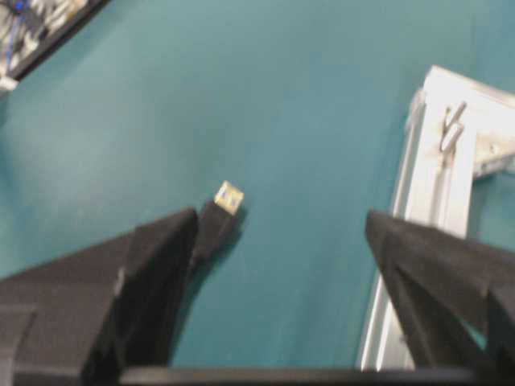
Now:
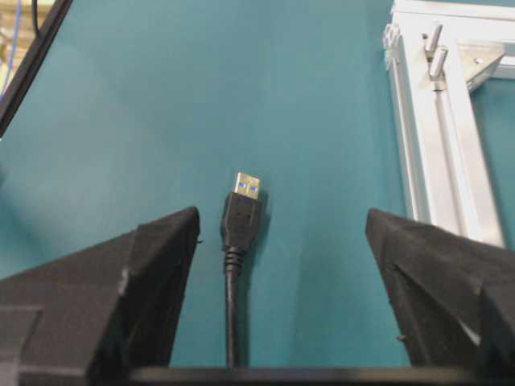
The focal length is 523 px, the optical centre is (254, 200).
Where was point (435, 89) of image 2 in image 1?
[442, 164]
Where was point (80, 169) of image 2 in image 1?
[80, 134]
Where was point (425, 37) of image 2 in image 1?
[448, 111]
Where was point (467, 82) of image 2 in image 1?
[476, 166]
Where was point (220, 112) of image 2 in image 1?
[230, 123]
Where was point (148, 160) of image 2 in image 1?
[146, 146]
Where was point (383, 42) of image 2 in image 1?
[409, 106]
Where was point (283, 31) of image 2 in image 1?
[318, 67]
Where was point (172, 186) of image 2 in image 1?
[159, 177]
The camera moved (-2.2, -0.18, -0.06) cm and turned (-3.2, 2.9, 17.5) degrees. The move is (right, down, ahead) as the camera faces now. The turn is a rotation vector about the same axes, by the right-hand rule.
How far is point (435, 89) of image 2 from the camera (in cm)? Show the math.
In image 1: (442, 164)
Lens distortion: small
Without the rotation = (442, 164) rotated by (3.2, -2.9, -17.5) degrees = (391, 85)
Parallax in x = 391 − 435 = -44 px
Pixels from centre = 391 − 254 = 137 px
Depth = (focal length × move right − pixels from centre × move ahead) / parallax = (523 × (-2.2) − 137 × (-0.06)) / (-44) = (-1150.6 − (-8.22)) / (-44) = -1142.38 / (-44) = 26.0 cm
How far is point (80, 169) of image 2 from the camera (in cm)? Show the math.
In image 1: (80, 134)
Lens distortion: small
Without the rotation = (80, 134) rotated by (3.2, -2.9, -17.5) degrees = (33, 164)
Parallax in x = 33 − 80 = -47 px
Pixels from centre = 33 − 254 = -221 px
Depth = (focal length × move right − pixels from centre × move ahead) / parallax = (523 × (-2.2) − (-221) × (-0.06)) / (-47) = (-1150.6 − 13.26) / (-47) = -1163.86 / (-47) = 24.8 cm
